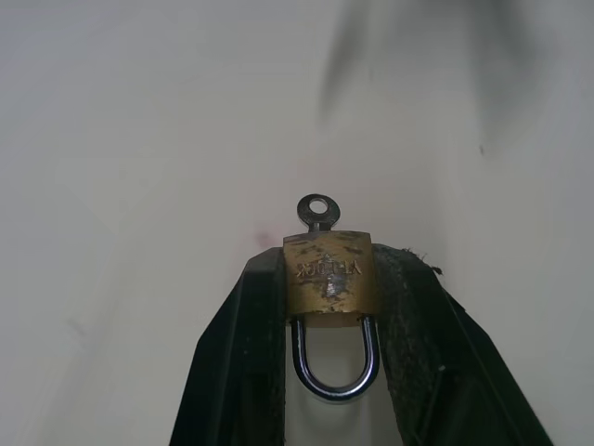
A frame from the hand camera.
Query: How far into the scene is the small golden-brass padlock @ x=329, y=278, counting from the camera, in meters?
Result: about 0.085 meters
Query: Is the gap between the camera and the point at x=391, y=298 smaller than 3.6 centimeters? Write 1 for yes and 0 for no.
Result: 0
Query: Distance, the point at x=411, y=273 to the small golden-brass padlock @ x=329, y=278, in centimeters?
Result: about 1.9 centimeters
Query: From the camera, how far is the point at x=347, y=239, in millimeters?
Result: about 92 millimeters
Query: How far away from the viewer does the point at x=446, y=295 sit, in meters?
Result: about 0.070 meters
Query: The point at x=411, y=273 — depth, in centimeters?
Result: about 7.5 centimeters
